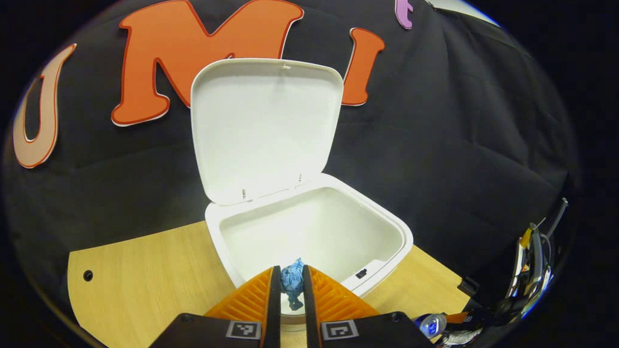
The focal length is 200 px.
How far from the camera would you say the open bin at [377, 231] is? (Unit: centimeters) Answer: ~24.6 centimeters
How far from the camera would you say the surface at [132, 228] is? (Unit: centimeters) Answer: ~34.2 centimeters
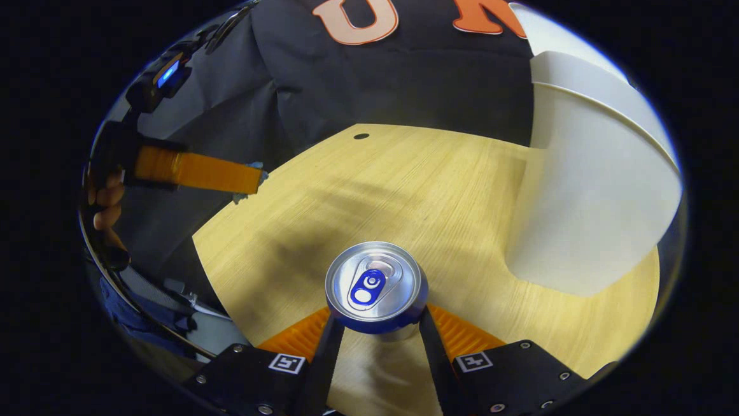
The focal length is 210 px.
How far from the camera would you say the pop can at [377, 286] is? (Unit: centimeters) Answer: ~10.3 centimeters
How far from the camera would you say the surface at [377, 292] is? (Unit: centimeters) Answer: ~10.1 centimeters
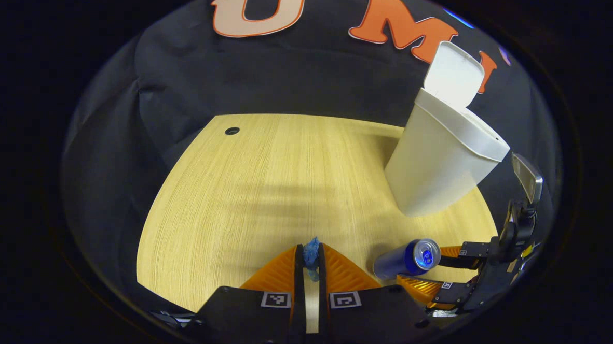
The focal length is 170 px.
How far from the camera would you say the surface at [348, 220] is? (Unit: centimeters) Answer: ~28.9 centimeters
How far from the camera would you say the surface at [328, 175] is? (Unit: centimeters) Answer: ~36.6 centimeters
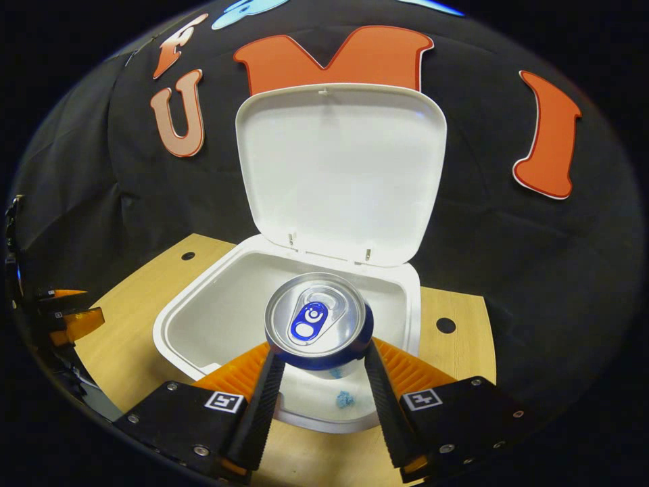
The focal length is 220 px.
How far from the camera would you say the surface at [274, 187] is? (Unit: centimeters) Answer: ~20.4 centimeters
How far from the camera would you say the white plastic desktop garbage bin at [209, 318] is? (Unit: centimeters) Answer: ~18.3 centimeters
